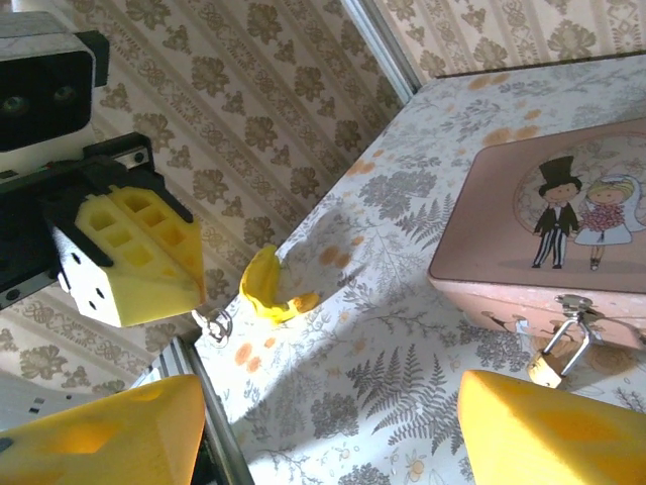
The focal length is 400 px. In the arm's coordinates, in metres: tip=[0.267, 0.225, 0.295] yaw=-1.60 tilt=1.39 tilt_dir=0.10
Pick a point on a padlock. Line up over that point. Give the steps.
Padlock: at (549, 366)
Where the gripper would land: below the image
Offset right in the image ~ 0.039 m
Offset up in the image ~ 0.131 m
Image right, in the arm's axes = (cos(yaw), sin(yaw)) = (cos(-1.60), sin(-1.60)) = (-0.029, -1.000)
Image up, in the arm's axes = (-sin(yaw), cos(yaw)) = (1.000, -0.029)
Move = offset right * image right + offset up * image up = 0.039 * (-0.029, -1.000) + 0.131 * (1.000, -0.029) = (0.130, -0.043) m
Goal = tip + move = (0.267, 0.225) + (0.130, -0.043) = (0.397, 0.182) m
Length of the move = sqrt(0.130**2 + (-0.043)**2) = 0.137 m
Lined up before moving (within 0.02 m)? 0.137 >= 0.02, so no
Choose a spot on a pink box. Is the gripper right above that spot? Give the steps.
Pink box: at (505, 238)
Where the gripper would land: below the image
Offset right in the image ~ 0.057 m
Offset up in the image ~ 0.216 m
Image right, in the arm's axes = (cos(yaw), sin(yaw)) = (cos(-1.60), sin(-1.60)) = (-0.029, -1.000)
Image up, in the arm's axes = (-sin(yaw), cos(yaw)) = (1.000, -0.029)
Move = offset right * image right + offset up * image up = 0.057 * (-0.029, -1.000) + 0.216 * (1.000, -0.029) = (0.214, -0.063) m
Goal = tip + move = (0.267, 0.225) + (0.214, -0.063) = (0.481, 0.162) m
Length of the move = sqrt(0.214**2 + (-0.063)**2) = 0.223 m
Lined up (within 0.02 m)? 0.223 >= 0.02, so no
